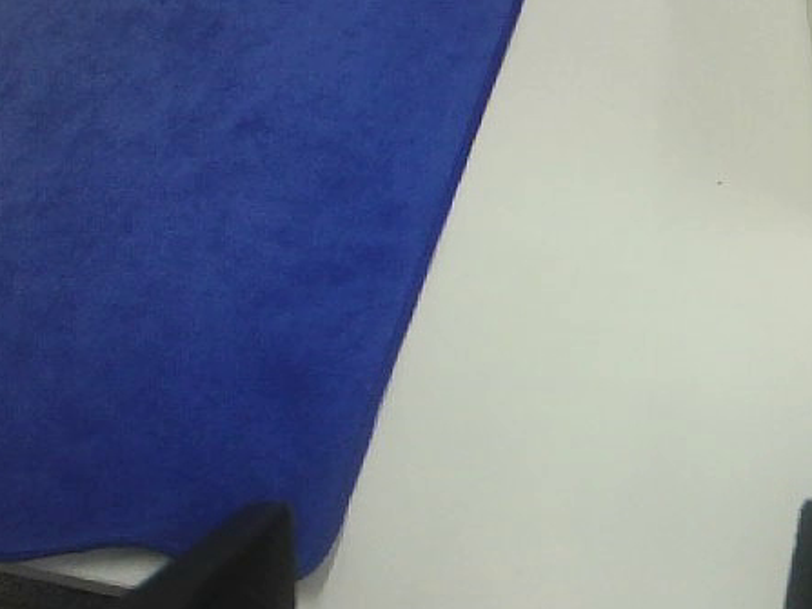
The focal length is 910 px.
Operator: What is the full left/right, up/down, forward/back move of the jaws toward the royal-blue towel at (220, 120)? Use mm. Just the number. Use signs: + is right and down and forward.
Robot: (-145, -11, 341)
